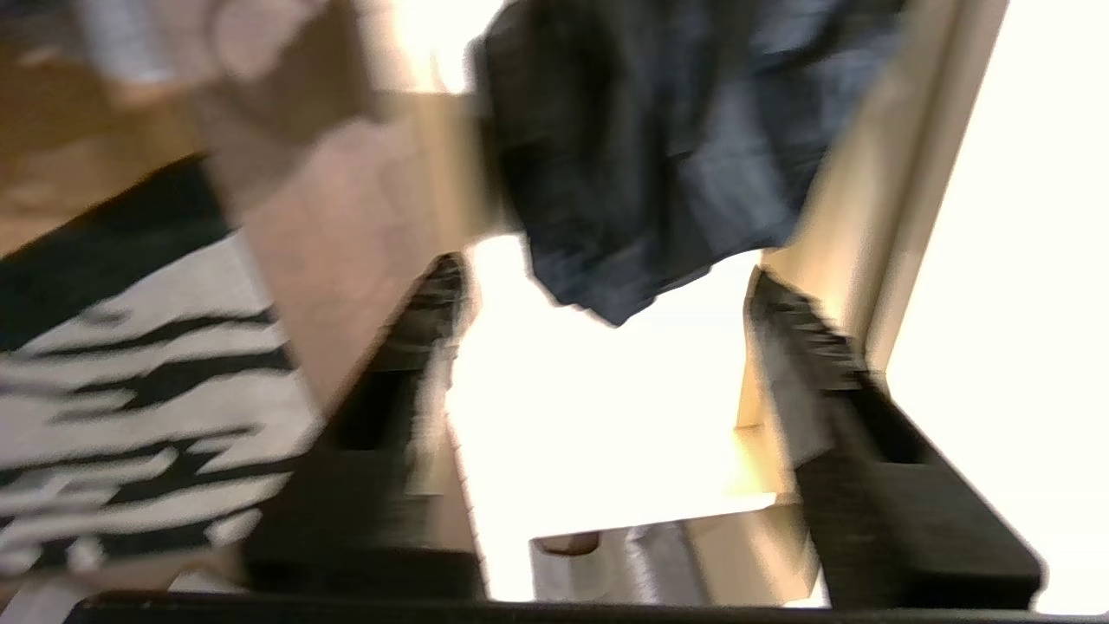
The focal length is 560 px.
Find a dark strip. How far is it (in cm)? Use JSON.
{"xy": [159, 222], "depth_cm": 59.1}
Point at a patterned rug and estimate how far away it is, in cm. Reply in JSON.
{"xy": [159, 421], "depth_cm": 72.7}
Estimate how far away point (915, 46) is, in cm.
18.6
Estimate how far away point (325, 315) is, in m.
0.682
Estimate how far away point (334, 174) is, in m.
0.593
